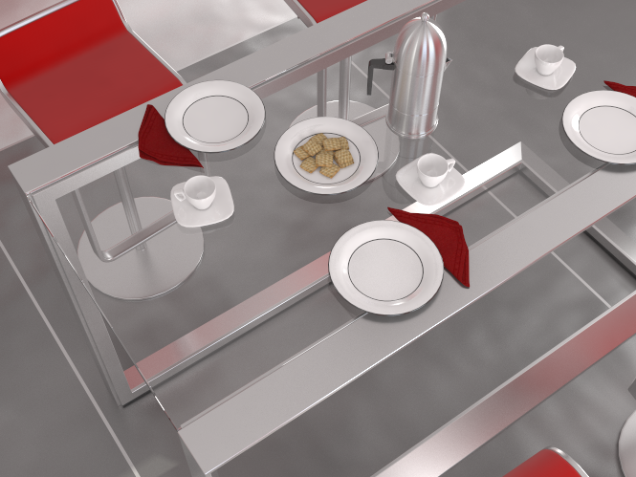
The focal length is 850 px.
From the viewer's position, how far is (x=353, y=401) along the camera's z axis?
99.5 inches

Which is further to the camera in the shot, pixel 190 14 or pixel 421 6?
pixel 190 14

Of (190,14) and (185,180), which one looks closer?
(185,180)

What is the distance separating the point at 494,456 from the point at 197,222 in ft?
4.12

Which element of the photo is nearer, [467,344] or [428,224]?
[428,224]

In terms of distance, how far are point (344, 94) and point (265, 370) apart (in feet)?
2.28

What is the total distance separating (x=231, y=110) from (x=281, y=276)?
447 millimetres

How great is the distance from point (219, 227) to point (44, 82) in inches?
35.6

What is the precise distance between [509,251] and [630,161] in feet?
1.15

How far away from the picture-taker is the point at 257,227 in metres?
1.66

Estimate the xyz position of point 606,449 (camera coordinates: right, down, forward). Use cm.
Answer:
(83, 61, 244)

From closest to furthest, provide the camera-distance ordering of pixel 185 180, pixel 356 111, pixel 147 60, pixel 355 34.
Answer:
pixel 185 180, pixel 356 111, pixel 355 34, pixel 147 60

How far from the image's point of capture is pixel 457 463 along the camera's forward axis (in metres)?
2.41

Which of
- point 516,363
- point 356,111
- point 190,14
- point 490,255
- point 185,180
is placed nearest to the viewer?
point 490,255

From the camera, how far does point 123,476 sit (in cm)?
239

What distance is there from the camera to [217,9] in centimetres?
359

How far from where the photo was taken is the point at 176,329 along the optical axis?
59.9 inches

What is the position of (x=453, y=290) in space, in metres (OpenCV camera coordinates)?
(0.25, 0.10, 1.57)

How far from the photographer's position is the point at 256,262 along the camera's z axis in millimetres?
1607

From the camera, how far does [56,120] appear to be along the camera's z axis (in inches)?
85.9

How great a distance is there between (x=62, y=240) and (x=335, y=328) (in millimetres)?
559

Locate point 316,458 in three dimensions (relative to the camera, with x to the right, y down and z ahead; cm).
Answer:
(-1, 63, 242)

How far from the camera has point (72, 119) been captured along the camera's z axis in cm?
219
